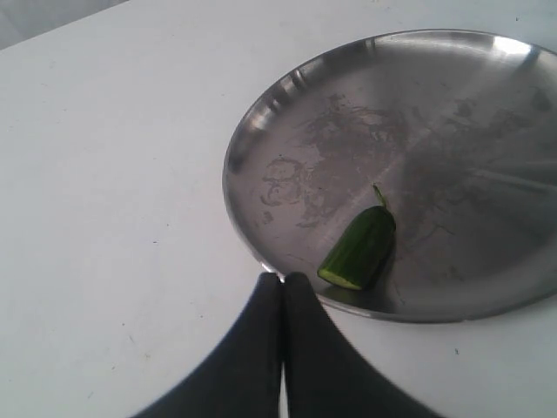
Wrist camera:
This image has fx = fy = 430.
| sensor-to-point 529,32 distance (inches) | 13.3 |
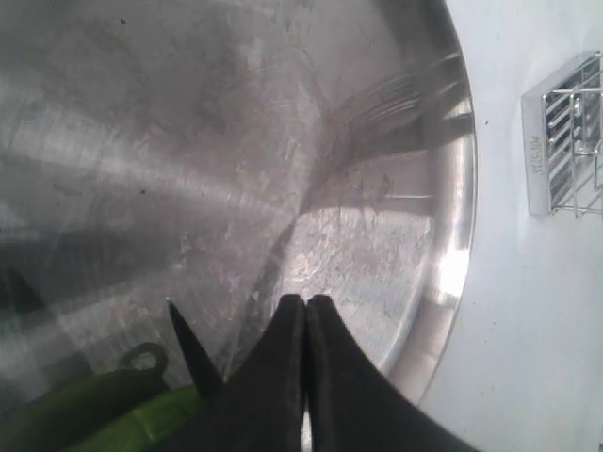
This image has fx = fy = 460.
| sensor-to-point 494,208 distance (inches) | 12.7 |
